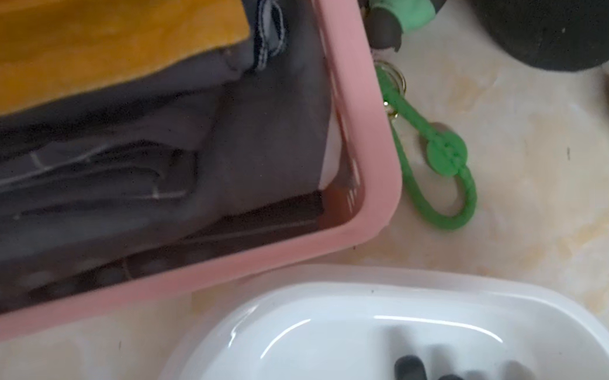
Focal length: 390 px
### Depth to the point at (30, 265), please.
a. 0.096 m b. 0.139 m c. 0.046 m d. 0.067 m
b.

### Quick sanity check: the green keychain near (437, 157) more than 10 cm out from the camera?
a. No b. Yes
b.

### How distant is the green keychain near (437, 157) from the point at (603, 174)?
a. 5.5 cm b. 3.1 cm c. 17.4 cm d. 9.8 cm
d.

